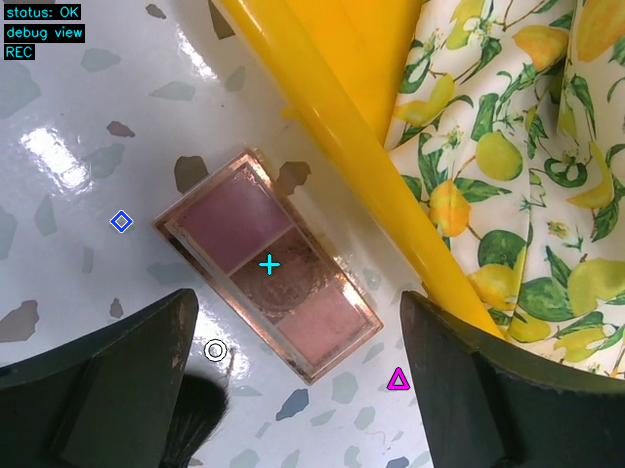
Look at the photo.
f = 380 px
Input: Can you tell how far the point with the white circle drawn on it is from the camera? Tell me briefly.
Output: Close to 17.2 centimeters.
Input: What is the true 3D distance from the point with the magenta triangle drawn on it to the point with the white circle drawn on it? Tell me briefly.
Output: ~10.2 centimeters
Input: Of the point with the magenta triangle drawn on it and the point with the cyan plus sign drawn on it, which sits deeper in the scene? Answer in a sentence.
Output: That would be the point with the magenta triangle drawn on it.
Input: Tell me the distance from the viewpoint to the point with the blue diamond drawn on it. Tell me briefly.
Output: Close to 14.5 centimeters.
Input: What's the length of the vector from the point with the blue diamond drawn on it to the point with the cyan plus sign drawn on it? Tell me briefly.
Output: Looks like 5.9 centimeters.
